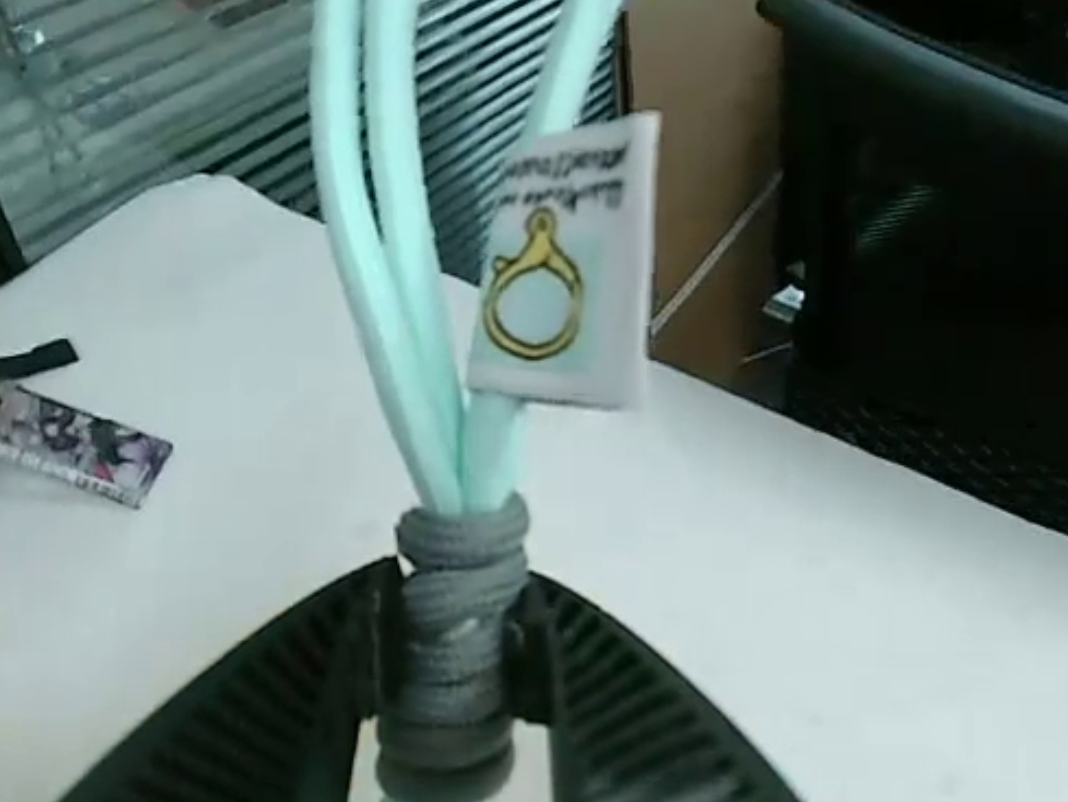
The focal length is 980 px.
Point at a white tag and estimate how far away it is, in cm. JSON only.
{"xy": [571, 239], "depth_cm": 11.9}
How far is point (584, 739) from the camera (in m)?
0.100
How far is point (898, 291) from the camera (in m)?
0.640
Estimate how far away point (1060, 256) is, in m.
0.513
